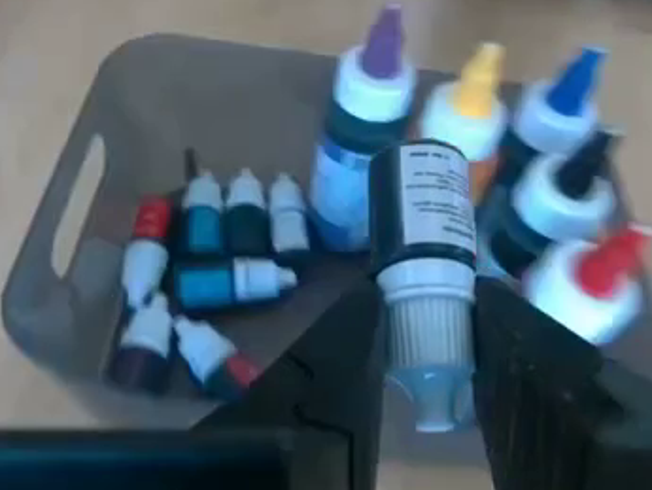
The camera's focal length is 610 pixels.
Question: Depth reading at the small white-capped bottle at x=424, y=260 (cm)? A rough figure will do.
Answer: 10

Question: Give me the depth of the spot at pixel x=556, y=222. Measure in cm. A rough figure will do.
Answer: 19

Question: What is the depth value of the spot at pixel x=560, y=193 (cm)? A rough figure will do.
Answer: 19

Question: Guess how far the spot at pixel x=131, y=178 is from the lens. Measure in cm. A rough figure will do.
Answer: 25

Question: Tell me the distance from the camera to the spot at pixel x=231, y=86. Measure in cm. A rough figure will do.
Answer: 25

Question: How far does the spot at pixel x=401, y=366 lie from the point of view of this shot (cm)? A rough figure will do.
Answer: 9

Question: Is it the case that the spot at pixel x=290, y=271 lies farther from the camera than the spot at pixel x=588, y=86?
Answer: Yep

